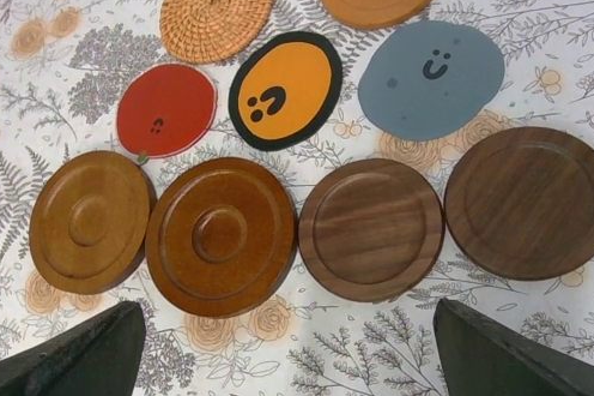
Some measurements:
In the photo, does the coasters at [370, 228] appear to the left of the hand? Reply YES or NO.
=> NO
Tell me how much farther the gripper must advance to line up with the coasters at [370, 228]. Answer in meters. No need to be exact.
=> 0.13 m forward.
